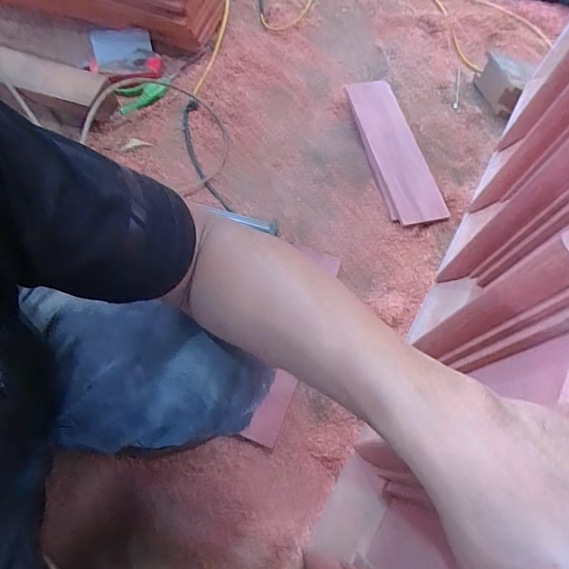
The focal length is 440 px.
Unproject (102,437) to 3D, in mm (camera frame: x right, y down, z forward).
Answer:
(-174, 146, 420)

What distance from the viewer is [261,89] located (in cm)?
97.1

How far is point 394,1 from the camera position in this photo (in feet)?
3.53

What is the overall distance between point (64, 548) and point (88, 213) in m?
0.58

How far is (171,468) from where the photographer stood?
0.67 m

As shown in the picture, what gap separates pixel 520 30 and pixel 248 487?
117.9cm

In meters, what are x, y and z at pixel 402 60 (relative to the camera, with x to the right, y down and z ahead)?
(0.272, -0.517, 1.020)

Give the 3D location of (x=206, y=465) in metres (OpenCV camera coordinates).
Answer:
(-0.118, 0.276, 0.670)

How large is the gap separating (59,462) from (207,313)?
19.97 inches

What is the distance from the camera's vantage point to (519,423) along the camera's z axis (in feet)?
0.71

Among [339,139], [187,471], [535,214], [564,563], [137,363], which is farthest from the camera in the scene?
[339,139]

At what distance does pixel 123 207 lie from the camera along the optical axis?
268mm

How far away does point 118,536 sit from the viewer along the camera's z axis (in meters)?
0.63

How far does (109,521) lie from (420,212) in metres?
0.73

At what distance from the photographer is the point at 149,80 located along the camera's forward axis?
919 mm

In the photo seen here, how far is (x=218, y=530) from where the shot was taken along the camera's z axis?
635 millimetres

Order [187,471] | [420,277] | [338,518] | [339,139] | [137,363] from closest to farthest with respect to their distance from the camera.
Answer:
[137,363]
[338,518]
[187,471]
[420,277]
[339,139]

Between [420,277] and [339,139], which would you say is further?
[339,139]

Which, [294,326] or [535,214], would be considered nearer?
[294,326]

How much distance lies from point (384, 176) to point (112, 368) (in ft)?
2.23

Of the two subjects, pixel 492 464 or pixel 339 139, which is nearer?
pixel 492 464

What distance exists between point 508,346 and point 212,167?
675 millimetres

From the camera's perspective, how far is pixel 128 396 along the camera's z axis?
0.37m
